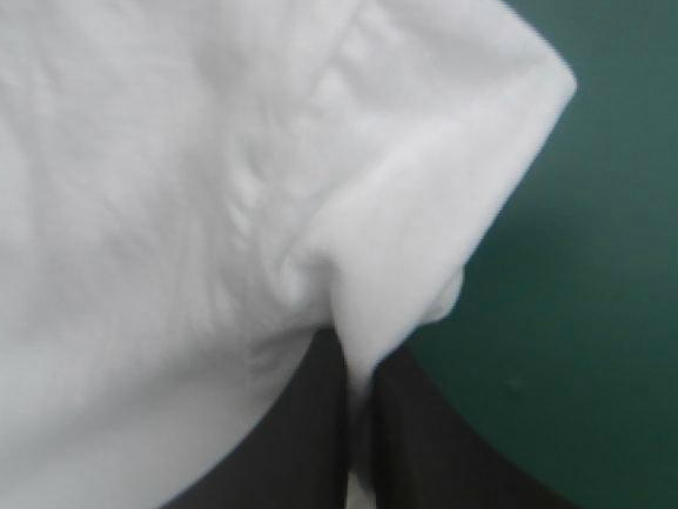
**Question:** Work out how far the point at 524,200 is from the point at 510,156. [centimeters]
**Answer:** 1.7cm.

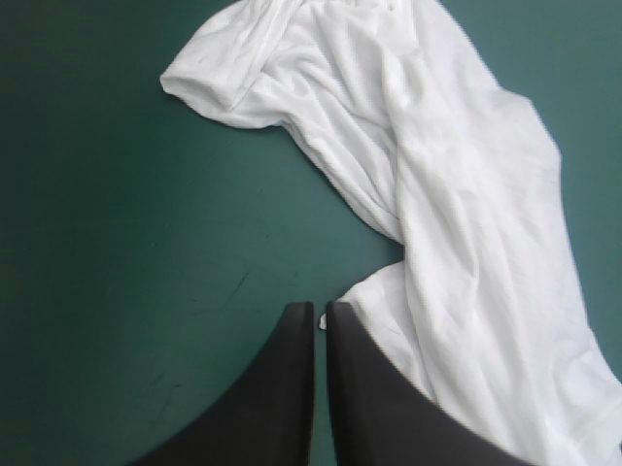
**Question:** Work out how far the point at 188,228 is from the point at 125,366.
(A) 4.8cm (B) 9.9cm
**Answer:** B

